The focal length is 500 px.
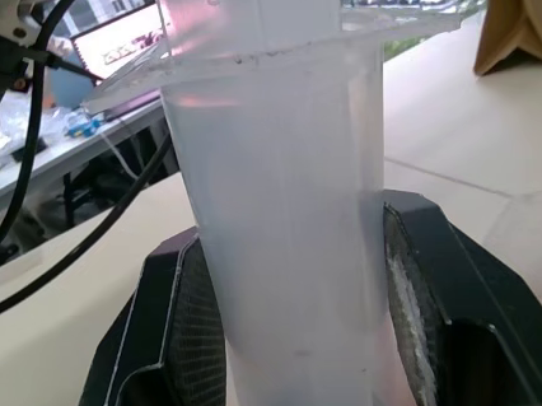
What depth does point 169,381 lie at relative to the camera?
0.061 metres

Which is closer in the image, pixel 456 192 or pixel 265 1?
pixel 265 1

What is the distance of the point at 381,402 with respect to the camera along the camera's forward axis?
3.80 inches

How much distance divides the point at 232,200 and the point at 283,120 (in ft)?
0.050

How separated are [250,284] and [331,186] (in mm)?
21

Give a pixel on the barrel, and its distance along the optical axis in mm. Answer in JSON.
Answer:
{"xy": [284, 228], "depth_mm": 81}

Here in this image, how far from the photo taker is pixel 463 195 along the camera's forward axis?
39.2cm

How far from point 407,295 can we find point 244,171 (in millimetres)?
31

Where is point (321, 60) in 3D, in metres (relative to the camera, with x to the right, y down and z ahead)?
(0.007, -0.021, 0.074)

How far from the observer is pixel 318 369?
89mm

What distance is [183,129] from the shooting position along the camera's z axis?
3.13 inches

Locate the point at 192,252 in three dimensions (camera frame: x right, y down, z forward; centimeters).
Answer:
(-1.3, 0.8, 8.5)

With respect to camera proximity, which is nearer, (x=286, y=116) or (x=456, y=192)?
(x=286, y=116)

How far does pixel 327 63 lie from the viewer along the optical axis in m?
0.075

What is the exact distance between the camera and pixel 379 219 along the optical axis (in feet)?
0.292

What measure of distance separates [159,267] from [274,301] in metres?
0.020

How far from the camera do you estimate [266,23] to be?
0.244 feet
